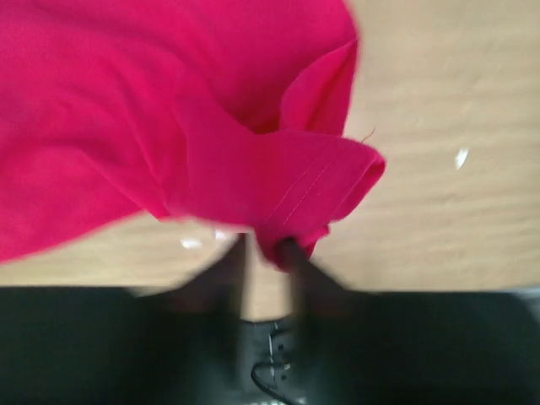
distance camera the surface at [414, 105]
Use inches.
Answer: The camera sees the surface at [414, 105] at a depth of 11.7 inches.
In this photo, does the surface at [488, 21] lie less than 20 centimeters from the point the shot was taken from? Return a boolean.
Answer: False
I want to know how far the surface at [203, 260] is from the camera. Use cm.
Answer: The z-distance from the camera to the surface at [203, 260] is 32.0 centimeters.
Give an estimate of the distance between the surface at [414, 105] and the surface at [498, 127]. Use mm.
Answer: The real-world distance between the surface at [414, 105] and the surface at [498, 127] is approximately 88 millimeters.
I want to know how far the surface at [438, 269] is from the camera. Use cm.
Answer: Measured from the camera, the surface at [438, 269] is 34.8 centimeters away.
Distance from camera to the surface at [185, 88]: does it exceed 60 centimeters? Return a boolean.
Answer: False
